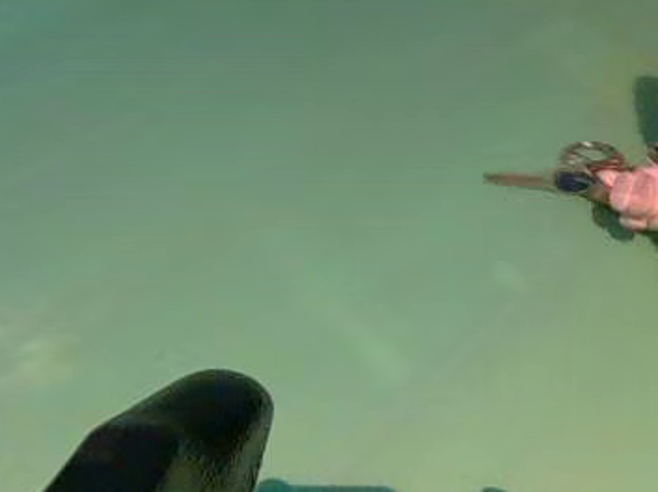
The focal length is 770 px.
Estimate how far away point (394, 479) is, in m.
0.251
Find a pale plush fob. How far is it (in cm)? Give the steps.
Pixel: (653, 200)
Edges: (652, 164), (652, 230)
Apparent span = 230 - 164 = 66 px
True span ≈ 2.5 cm
Depth = focal length · true span / apparent span = 770 · 2.5 / 66 = 29.2 cm
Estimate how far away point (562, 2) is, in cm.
39.7
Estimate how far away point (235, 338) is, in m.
0.272
